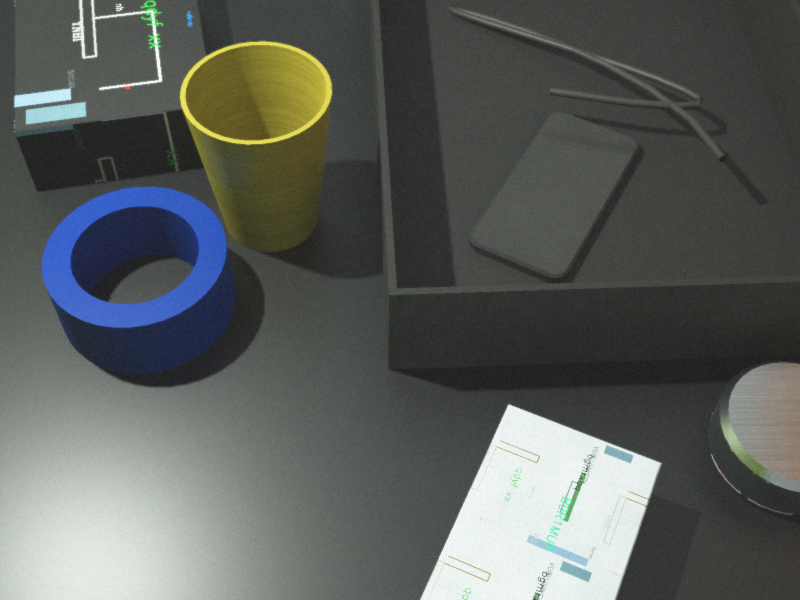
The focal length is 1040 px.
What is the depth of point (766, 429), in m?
0.574
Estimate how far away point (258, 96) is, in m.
0.671
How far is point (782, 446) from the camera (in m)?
0.568
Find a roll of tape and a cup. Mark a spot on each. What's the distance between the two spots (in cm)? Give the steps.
Roll of tape: pixel (125, 239), depth ≈ 66.8 cm
Cup: pixel (261, 107), depth ≈ 67.7 cm
Gap across the image ≈ 12.1 cm
Depth gap = 67.7 − 66.8 = 0.9 cm
Distance = √(gap across the image² + depth gap²) = √(12.1² + 0.9²) = 12.1 cm
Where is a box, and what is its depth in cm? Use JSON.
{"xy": [104, 88], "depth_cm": 69.8}
